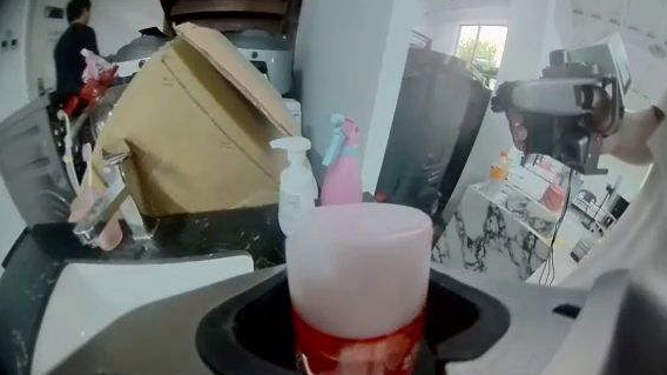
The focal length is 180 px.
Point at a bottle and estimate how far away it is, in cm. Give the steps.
Position in the image: (296, 180)
Opposite edges: (279, 187), (314, 183)
Size in the image = sqrt((314 - 279)^2 + (187 - 183)^2) = 35 px
Real size: about 5.1 cm
Distance from the camera = focal length * real size / size in the image = 180 * 5.1 / 35 = 26.2 cm
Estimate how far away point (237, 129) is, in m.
0.244
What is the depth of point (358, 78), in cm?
65.4
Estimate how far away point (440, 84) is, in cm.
73.9
